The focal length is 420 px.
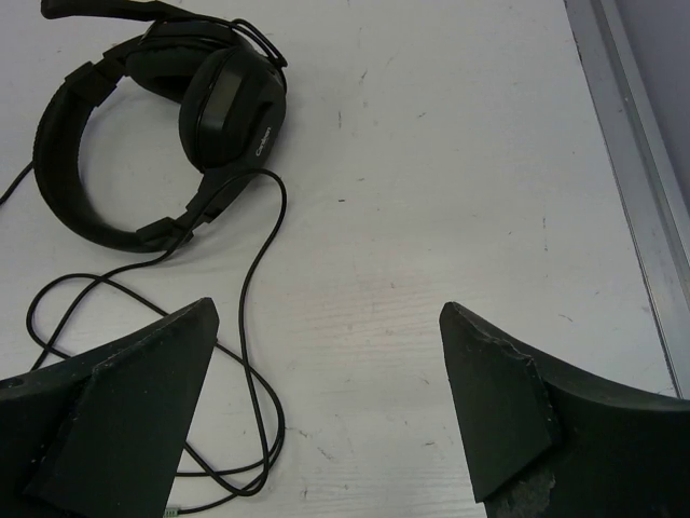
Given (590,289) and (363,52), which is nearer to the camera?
(590,289)

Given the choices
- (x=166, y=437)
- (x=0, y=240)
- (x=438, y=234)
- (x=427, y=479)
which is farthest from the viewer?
(x=0, y=240)

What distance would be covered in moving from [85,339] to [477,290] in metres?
0.281

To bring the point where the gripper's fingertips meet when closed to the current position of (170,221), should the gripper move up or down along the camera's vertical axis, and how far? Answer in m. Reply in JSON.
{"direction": "up", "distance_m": 0.046}

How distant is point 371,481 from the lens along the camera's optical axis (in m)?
0.256

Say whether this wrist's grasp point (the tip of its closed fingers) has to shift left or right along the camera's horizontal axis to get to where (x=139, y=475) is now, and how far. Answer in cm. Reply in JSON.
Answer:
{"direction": "left", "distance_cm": 4.1}

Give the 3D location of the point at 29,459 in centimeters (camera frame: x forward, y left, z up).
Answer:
(6.1, 4.6, -2.8)

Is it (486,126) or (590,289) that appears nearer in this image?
(590,289)

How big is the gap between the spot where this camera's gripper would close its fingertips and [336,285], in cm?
14.4

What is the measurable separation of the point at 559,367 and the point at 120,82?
413mm

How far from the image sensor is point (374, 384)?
0.272 metres

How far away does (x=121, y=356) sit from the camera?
0.092 metres

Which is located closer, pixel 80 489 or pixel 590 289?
pixel 80 489

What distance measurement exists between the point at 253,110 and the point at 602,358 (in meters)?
0.270

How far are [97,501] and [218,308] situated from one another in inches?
8.81

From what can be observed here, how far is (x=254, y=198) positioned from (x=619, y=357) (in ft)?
0.879

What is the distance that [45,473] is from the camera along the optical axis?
2.55 inches

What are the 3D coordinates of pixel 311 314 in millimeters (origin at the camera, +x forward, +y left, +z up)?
(290, 23, -34)

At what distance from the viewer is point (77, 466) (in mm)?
72

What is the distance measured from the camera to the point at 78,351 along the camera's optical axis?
0.305m

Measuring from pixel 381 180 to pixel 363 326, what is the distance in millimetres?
107

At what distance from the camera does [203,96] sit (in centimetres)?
26.1

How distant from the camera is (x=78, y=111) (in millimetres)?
331

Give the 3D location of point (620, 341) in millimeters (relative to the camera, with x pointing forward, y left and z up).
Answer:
(259, -171, -47)

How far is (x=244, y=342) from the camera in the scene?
0.944 feet

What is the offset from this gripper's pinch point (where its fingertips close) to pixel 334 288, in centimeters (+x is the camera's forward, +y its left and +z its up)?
(14.3, 0.1, 0.1)

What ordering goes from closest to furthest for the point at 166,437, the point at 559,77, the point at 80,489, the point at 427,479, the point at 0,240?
the point at 80,489, the point at 166,437, the point at 427,479, the point at 559,77, the point at 0,240
